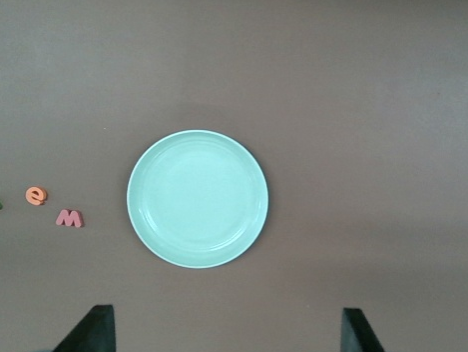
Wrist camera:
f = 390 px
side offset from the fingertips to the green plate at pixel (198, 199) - left by 7.2 cm
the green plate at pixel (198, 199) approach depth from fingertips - 40.5 cm
